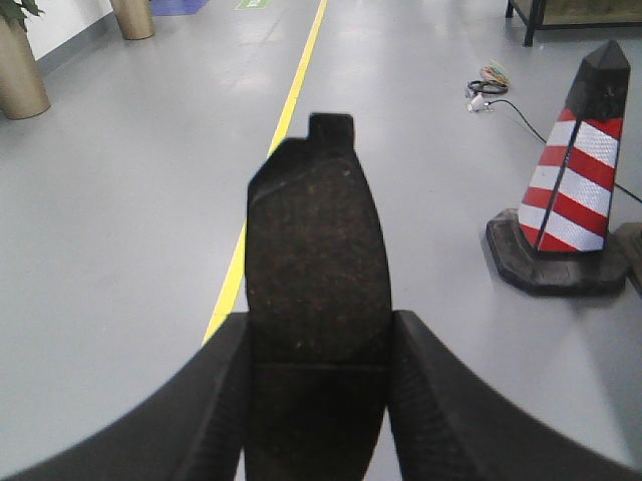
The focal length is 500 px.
How far does the point at <522, 277> lie from the point of view of this shot?
a) 1.45 meters
b) 0.92 meters
Answer: a)
How far does the point at <73, 150> lie from the point of view of this shot?
a) 2.39 meters
b) 0.78 meters
c) 1.64 meters
d) 1.13 meters
Answer: a)
How far does the point at <117, 392> lie from the point of view of this shot?
a) 1.28 meters
b) 0.62 meters
Answer: a)
